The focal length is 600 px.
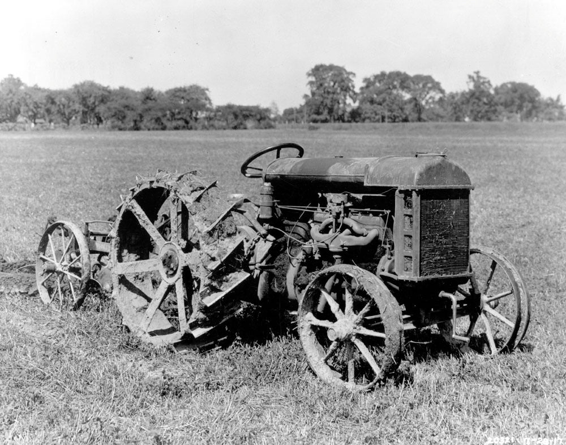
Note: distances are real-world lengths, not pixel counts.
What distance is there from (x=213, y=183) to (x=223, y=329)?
1.42 meters

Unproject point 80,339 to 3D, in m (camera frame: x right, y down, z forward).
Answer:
(-1.88, 1.09, 5.61)

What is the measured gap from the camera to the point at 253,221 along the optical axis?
18.4 feet

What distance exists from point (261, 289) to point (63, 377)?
1881 mm

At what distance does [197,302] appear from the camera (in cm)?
527

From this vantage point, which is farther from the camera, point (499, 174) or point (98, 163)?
point (98, 163)

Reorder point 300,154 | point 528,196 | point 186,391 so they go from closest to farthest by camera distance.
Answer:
point 186,391
point 300,154
point 528,196

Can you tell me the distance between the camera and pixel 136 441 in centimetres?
377

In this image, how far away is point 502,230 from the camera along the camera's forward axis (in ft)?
35.2

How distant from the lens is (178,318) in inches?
226

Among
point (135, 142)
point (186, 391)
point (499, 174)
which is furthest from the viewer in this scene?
point (135, 142)

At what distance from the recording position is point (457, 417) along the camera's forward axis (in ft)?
13.1

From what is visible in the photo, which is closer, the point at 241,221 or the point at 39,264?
the point at 39,264

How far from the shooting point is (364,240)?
483 cm

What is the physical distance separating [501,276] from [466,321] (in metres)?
1.78

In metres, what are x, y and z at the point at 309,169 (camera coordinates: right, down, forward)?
(0.24, -0.47, 5.40)

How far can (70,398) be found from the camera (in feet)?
14.4

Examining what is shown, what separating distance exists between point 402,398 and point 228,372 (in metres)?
1.42

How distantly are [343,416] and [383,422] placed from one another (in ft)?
0.90

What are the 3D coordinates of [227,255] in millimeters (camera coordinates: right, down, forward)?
(-458, 270, 5008)

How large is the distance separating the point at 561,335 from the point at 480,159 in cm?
2397

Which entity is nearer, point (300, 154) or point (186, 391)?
point (186, 391)

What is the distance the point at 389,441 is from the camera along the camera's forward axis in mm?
3795
